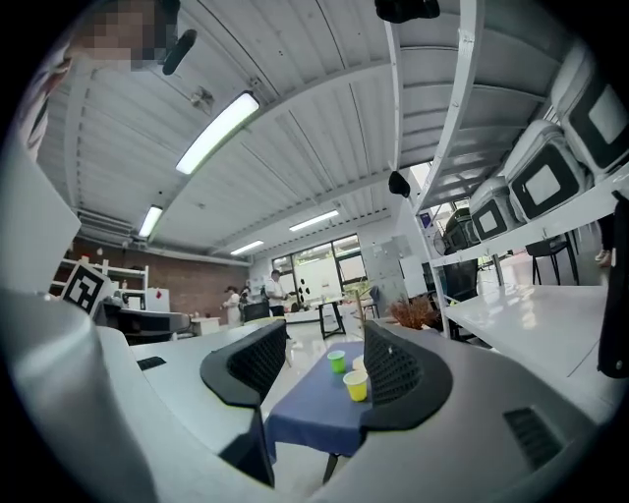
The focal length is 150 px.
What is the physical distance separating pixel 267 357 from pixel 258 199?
3051 millimetres

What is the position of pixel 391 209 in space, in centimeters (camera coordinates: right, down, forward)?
(201.9, -119.5, 405.6)

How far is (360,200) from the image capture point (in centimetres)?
352.8

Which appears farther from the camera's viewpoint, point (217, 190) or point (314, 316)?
point (314, 316)

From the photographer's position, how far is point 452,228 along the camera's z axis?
30.75 inches

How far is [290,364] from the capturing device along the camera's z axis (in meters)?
1.843

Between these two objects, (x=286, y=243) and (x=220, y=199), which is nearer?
(x=220, y=199)

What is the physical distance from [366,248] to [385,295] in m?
1.338

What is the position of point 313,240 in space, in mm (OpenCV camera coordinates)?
(-312, -327, 4733)

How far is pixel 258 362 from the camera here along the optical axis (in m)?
0.067

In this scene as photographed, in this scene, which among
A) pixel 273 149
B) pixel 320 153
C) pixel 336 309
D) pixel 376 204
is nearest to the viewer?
pixel 273 149

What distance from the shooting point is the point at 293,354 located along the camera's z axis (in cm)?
225.1

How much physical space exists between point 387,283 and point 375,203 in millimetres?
2114

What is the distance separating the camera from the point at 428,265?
11.064 feet

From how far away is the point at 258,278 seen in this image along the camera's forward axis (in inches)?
196.39

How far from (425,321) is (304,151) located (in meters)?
2.316

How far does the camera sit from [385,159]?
2267 mm

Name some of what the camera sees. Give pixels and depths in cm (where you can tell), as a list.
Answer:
- yellow cup (355, 384): 33.2 cm
- blue cloth (315, 407)
- green cup (338, 362): 52.3 cm
